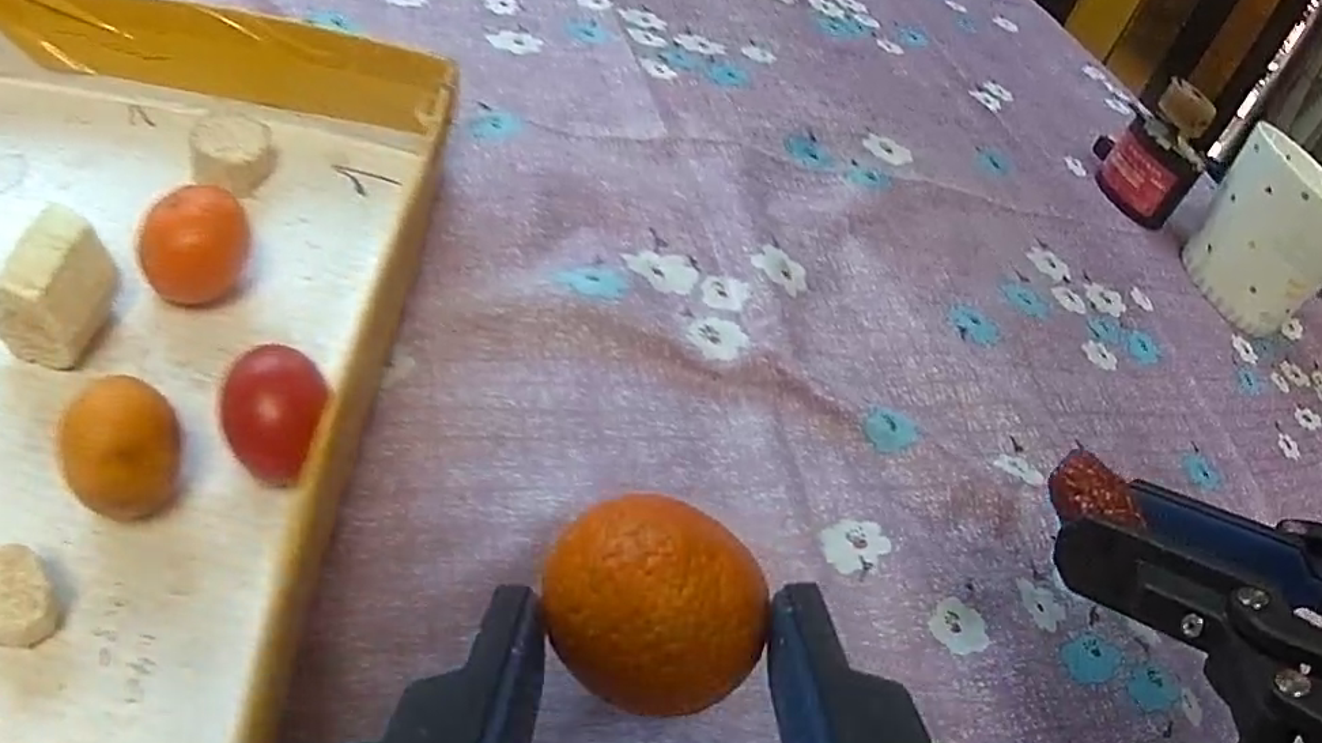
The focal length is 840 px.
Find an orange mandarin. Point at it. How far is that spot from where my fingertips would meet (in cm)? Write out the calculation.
Where the fingertips would meet: pixel (649, 610), depth ≈ 13.1 cm
Orange mandarin: pixel (654, 602), depth ≈ 11.1 cm
Forward = object depth − fingertip depth = 11.1 − 13.1 = -2.0 cm
Right of the fingertips ≈ 0.1 cm
Down from the fingertips ≈ -0.6 cm
Straight-line distance = √(forward² + right² + down²) = √((-2.0)² + 0.1² + (-0.6)²) = 2.1 cm
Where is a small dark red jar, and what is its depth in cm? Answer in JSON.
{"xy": [1155, 161], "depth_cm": 43.1}
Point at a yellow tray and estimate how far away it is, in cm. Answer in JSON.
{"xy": [378, 272], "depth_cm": 19.2}
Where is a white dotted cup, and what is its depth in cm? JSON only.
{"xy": [1277, 249], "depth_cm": 37.7}
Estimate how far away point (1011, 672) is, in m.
0.217
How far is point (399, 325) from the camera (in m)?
0.234
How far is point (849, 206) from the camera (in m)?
0.344
